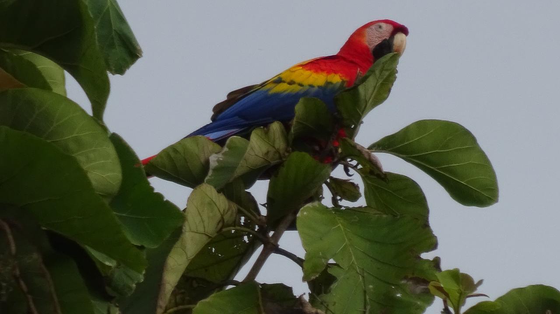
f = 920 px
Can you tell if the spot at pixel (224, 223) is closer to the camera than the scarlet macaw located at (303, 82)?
Yes
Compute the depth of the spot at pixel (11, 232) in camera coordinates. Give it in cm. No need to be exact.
Approx. 108 centimetres
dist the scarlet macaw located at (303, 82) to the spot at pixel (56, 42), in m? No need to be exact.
Approx. 1.02 metres
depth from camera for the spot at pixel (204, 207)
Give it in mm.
Approx. 1258 millimetres
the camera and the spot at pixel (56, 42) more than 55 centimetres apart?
Yes
